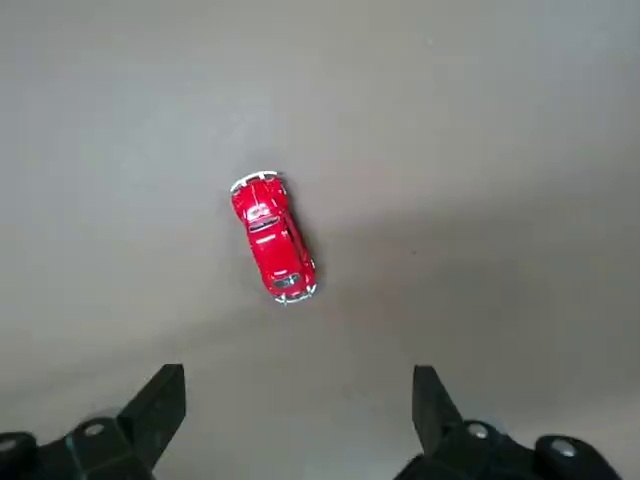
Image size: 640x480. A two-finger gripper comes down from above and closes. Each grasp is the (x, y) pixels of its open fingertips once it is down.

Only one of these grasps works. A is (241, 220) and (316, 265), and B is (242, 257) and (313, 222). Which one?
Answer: B

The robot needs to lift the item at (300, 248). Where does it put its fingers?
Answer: [[244, 250], [310, 225]]

